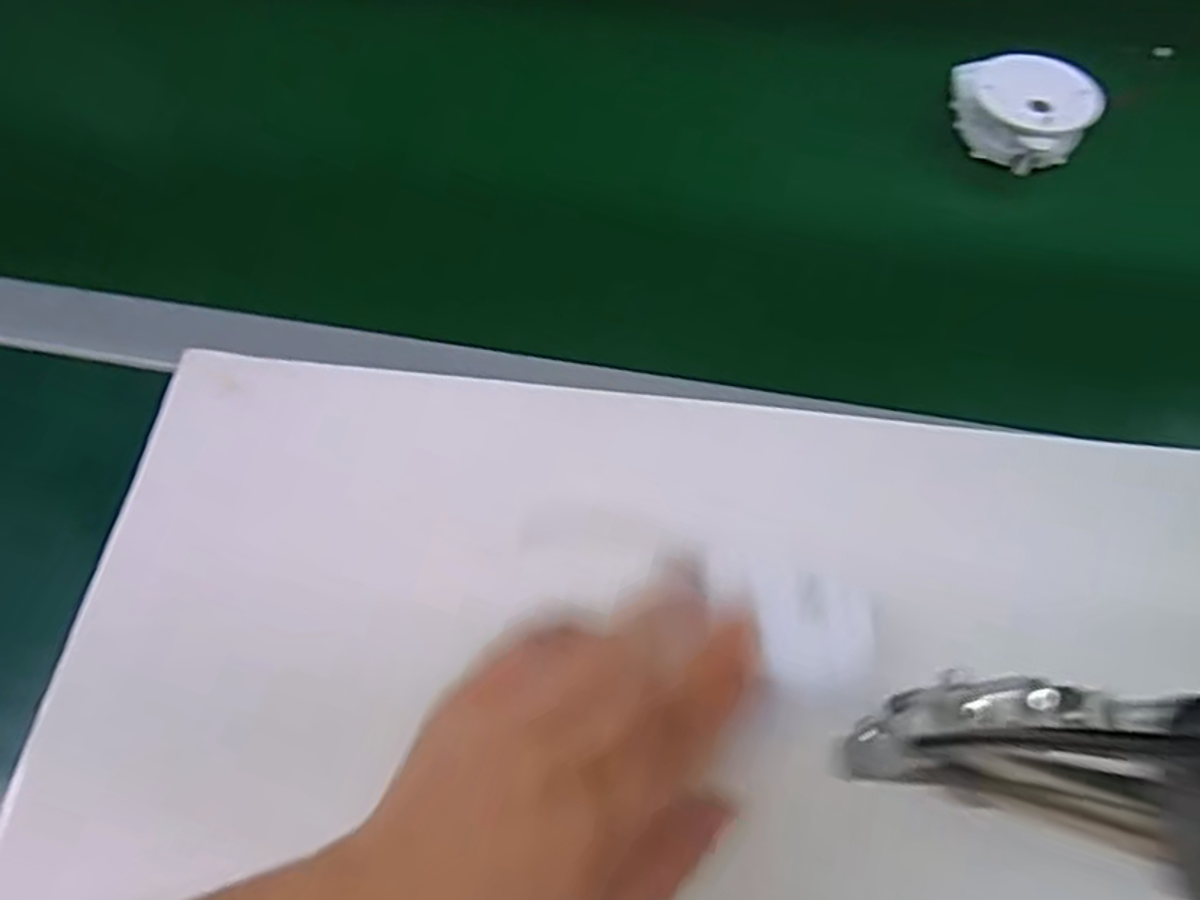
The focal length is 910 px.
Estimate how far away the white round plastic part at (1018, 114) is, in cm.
51.8
